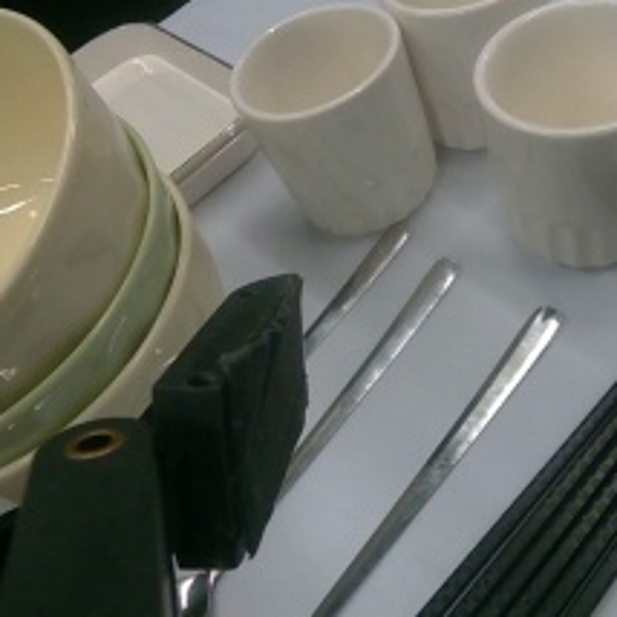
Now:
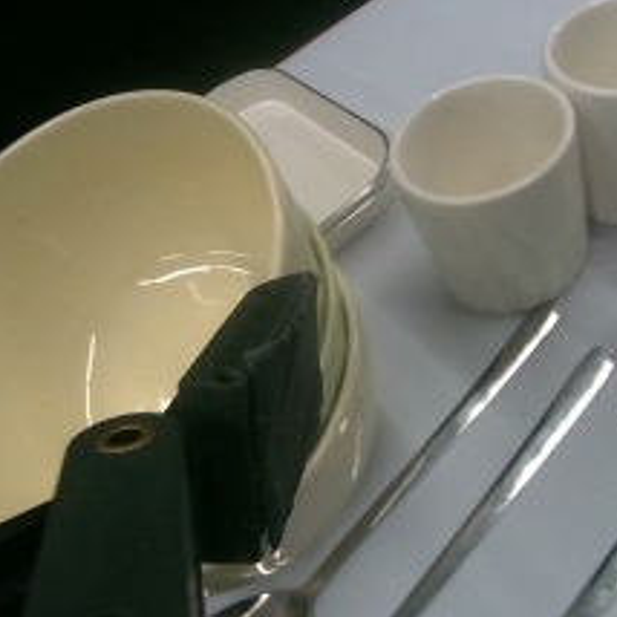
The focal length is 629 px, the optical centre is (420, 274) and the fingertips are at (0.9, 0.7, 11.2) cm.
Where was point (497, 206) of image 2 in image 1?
[333, 124]
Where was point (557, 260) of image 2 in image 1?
[402, 181]
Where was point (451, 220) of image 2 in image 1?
[296, 145]
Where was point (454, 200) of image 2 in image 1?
[284, 116]
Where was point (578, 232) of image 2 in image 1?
[423, 155]
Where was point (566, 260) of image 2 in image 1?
[412, 182]
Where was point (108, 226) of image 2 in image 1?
out of view
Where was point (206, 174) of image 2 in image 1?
[34, 96]
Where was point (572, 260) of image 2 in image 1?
[420, 182]
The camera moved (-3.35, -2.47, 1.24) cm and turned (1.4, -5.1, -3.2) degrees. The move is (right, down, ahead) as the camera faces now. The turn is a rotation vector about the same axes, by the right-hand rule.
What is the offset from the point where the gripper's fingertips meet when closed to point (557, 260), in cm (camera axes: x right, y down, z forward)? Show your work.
In image 1: (402, 181)
Lens distortion: small
With the camera's turn undone = (402, 181) rotated by (-1.4, 5.1, 3.2) degrees = (463, 197)
Shift in x = 463 − 557 = -94 px
Pixels from centre = 463 − 420 = 43 px
Depth = (focal length × move right − pixels from centre × move ahead) ÷ shift = (629 × (-3.35) − 43 × 1.24) ÷ (-94) = (-2107.15 − 53.32) ÷ (-94) = -2160.47 ÷ (-94) = 23.0 cm
Right of the camera = (x − centre x) × depth ÷ focal length = (557 − 420) × 23.0 ÷ 629 = 5.0 cm
Down from the camera = (y − centre y) × depth ÷ focal length = (260 − 274) × 23.0 ÷ 629 = -0.5 cm
Offset = (right, down, depth) − fingertips = (5.0, -0.5, 23.0) − (0.9, 0.7, 11.2) = (4.1, -1.2, 11.8) cm
Between the fingers? no
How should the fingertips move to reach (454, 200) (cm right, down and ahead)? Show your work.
In image 1: (284, 116)
Lens distortion: small
With the camera's turn undone = (284, 116) rotated by (-1.4, 5.1, 3.2) degrees = (351, 129)
Shift in x = 351 − 454 = -103 px
Pixels from centre = 351 − 420 = -69 px
Depth = (focal length × move right − pixels from centre × move ahead) ÷ shift = (629 × (-3.35) − (-69) × 1.24) ÷ (-103) = (-2107.15 − (-85.56)) ÷ (-103) = -2021.59 ÷ (-103) = 19.6 cm
Right of the camera = (x − centre x) × depth ÷ focal length = (454 − 420) × 19.6 ÷ 629 = 1.1 cm
Down from the camera = (y − centre y) × depth ÷ focal length = (200 − 274) × 19.6 ÷ 629 = -2.3 cm
Offset = (right, down, depth) − fingertips = (1.1, -2.3, 19.6) − (0.9, 0.7, 11.2) = (0.2, -3.0, 8.4) cm
Between the fingers? no
